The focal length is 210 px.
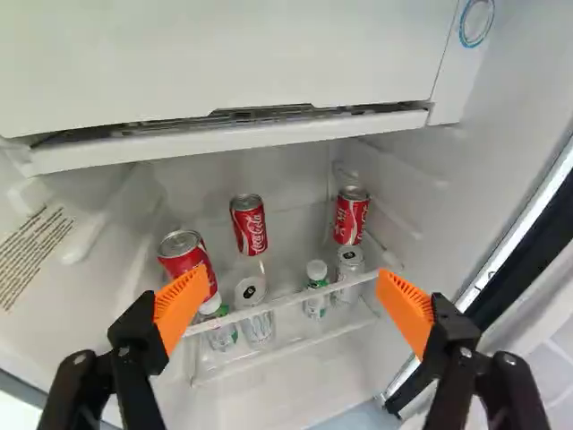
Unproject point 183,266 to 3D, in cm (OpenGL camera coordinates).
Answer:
(-14.0, -5.4, -27.1)

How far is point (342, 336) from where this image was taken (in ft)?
2.011

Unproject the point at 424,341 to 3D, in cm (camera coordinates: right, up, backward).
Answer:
(7.2, -6.5, -11.8)

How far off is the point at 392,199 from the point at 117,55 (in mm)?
365

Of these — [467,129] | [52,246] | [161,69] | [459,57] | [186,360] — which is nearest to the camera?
[161,69]

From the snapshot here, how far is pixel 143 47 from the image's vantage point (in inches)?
4.77

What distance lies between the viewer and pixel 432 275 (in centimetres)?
31.9

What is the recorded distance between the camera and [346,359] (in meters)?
0.593

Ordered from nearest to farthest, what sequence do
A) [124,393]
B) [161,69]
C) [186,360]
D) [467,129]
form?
[124,393] < [161,69] < [467,129] < [186,360]

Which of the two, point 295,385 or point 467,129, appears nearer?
point 467,129

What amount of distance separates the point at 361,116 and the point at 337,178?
12.46 inches

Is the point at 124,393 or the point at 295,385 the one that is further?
the point at 295,385

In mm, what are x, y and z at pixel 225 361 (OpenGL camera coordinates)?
(-137, -271, -421)

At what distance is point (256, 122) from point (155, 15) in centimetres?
8.4

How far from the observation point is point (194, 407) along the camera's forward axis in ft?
1.250

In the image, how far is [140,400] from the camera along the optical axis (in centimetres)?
8.2

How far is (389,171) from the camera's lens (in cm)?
35.3

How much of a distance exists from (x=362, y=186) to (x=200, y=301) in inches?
14.39

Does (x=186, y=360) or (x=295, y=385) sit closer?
(x=186, y=360)

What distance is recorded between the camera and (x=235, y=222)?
355 mm

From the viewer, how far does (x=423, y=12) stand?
0.160 metres

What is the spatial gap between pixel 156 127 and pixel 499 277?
1.215ft

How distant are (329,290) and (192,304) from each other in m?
0.233
